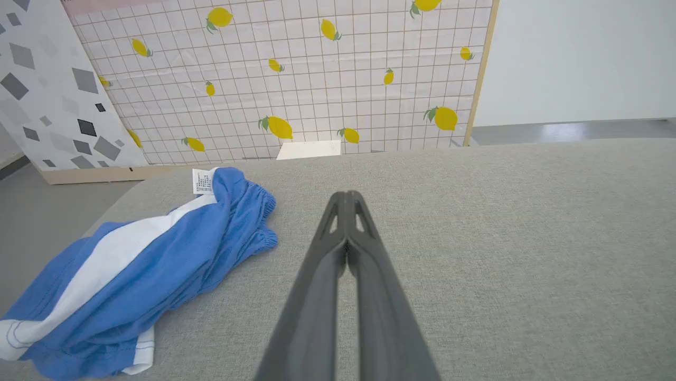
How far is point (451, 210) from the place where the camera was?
0.972 feet

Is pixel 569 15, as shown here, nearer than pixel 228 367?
No

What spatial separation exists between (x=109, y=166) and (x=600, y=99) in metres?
2.042

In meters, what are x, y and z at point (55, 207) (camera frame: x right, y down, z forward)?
(-1.155, 0.113, 1.003)

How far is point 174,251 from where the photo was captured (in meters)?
0.212

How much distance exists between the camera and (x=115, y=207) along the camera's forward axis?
1.290 ft

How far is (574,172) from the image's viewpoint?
1.126 ft

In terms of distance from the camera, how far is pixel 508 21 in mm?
849

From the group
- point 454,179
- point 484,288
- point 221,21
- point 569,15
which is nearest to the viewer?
point 484,288

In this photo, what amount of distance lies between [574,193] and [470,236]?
0.166 m

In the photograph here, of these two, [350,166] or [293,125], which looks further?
[293,125]

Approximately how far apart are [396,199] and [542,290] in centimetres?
16.4

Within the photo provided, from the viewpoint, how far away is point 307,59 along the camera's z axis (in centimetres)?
78.5

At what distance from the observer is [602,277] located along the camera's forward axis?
216 millimetres

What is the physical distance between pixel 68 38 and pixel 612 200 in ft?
4.338

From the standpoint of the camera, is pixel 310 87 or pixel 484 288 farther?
pixel 310 87

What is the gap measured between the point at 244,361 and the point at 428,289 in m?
0.158

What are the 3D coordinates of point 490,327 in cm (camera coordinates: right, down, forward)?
(11.9, 11.4, 19.4)

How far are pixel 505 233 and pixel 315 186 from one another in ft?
0.758

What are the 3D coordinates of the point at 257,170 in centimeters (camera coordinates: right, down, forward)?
(-12.9, -1.7, 42.0)

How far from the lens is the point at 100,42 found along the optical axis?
756 millimetres

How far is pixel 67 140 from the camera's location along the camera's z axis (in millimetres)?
973

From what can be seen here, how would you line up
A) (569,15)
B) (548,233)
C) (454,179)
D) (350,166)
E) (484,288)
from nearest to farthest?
(484,288)
(548,233)
(454,179)
(350,166)
(569,15)
